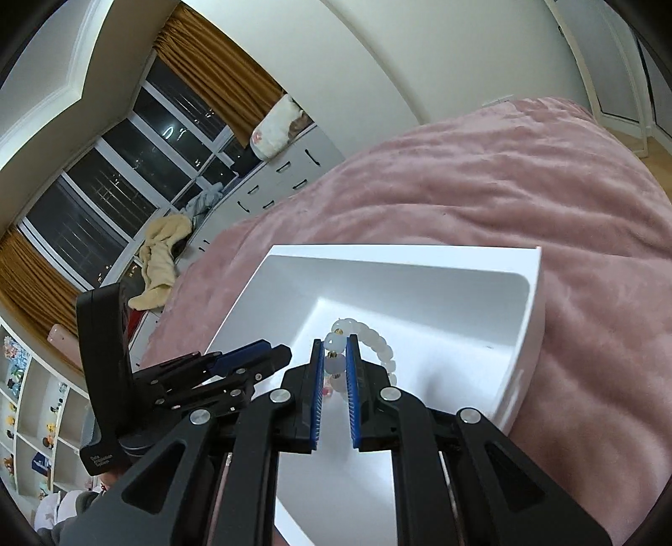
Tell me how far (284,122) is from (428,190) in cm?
131.3

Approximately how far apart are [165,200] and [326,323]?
2799mm

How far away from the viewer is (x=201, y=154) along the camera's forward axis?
2.304 m

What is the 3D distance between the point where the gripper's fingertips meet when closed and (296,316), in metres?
0.219

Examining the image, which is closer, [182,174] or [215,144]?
[215,144]

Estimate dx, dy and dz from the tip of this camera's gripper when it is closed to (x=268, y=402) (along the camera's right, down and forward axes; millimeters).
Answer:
(-23, 3, -56)

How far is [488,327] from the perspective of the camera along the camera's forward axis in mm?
148

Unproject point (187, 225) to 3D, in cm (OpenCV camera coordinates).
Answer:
(-125.4, -45.5, 189.5)

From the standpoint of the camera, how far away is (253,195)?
183.1 cm

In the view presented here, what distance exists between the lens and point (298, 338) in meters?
0.340

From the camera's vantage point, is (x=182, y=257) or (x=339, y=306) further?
(x=182, y=257)

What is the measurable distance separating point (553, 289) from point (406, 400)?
156 mm

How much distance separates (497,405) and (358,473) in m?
0.162

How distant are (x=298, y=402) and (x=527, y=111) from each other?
1.495 feet

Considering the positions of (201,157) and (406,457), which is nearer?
(406,457)

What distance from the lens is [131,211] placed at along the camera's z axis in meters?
1.951

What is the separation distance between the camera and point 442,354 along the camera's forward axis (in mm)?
195

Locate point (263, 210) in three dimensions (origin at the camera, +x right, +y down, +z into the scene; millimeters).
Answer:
(-570, -540, 1934)

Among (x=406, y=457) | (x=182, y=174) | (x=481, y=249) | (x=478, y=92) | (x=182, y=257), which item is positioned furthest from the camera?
(x=182, y=174)

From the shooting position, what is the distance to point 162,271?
1643mm

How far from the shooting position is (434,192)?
298 mm

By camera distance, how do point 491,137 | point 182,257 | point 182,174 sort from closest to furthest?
point 491,137 < point 182,257 < point 182,174

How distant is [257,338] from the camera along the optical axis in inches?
12.24

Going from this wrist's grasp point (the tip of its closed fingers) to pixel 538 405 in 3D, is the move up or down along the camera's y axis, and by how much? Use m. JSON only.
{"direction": "down", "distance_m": 0.047}

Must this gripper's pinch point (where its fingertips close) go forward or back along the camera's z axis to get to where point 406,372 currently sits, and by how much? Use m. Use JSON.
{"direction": "forward", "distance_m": 0.079}

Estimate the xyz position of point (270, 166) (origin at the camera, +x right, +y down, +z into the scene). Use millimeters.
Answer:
(-433, -754, 1577)

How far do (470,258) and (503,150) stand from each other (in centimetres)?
23.4
